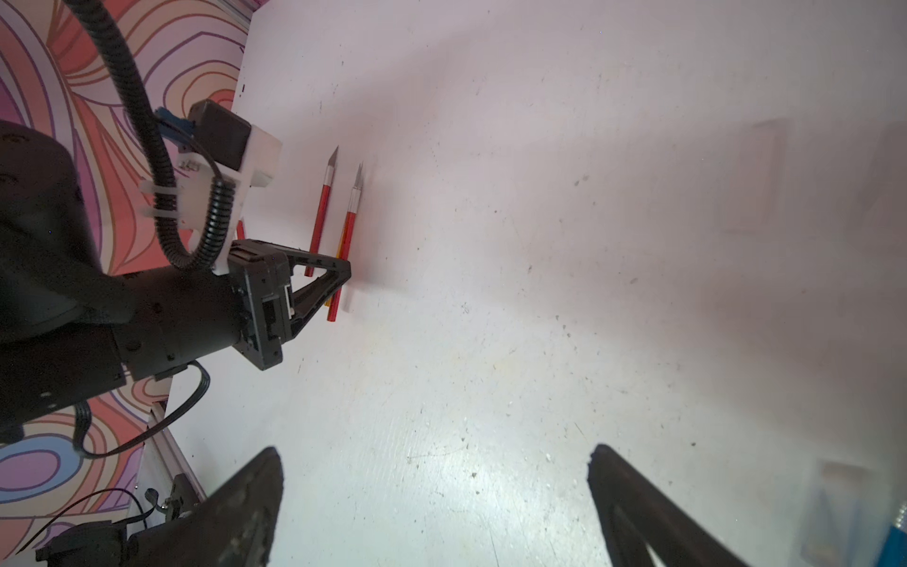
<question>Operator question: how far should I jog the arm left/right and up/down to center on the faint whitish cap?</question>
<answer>Right by 0.147 m and up by 0.063 m</answer>
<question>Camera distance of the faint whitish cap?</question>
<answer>Approx. 0.150 m</answer>
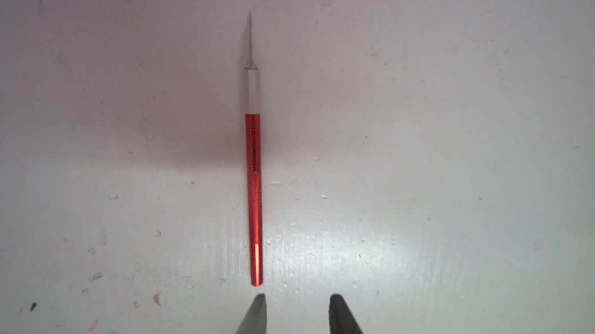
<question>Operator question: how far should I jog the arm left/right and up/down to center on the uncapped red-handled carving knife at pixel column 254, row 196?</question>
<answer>Left by 0.024 m and up by 0.013 m</answer>
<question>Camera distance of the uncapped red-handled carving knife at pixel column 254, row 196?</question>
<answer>Approx. 0.138 m</answer>
